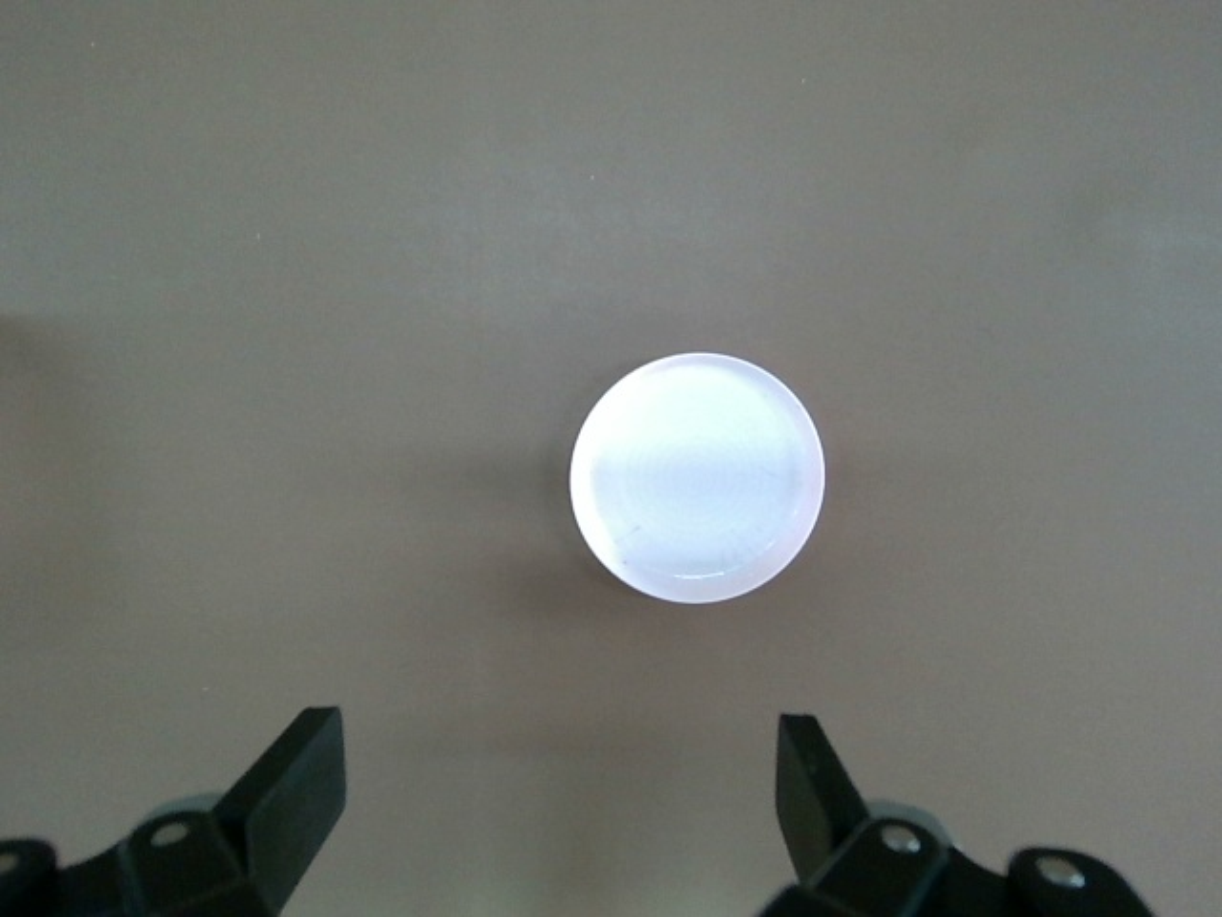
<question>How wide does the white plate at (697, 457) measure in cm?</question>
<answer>18.4cm</answer>
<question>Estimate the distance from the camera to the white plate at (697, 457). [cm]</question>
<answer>55.1cm</answer>
